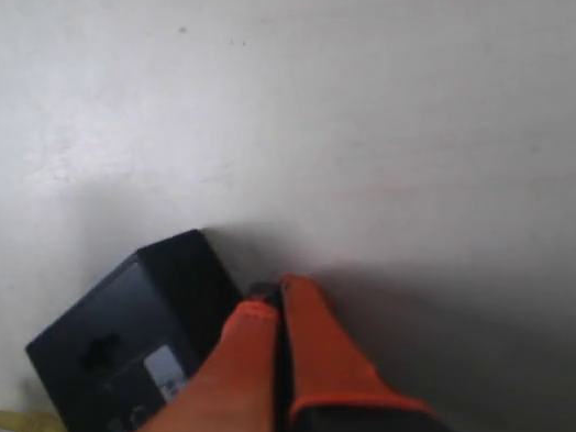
Quick one: depth of the box at <131, 334>? (Unit: metres) Number only. Answer: 0.121
Where along the depth axis is the spot at pixel <8, 334>, counting from the camera? (Unit: metres) Number only. Answer: 0.195
Which one is more in the foreground, the spot at pixel <301, 299> or the spot at pixel <78, 54>? Answer: spot at pixel <301, 299>
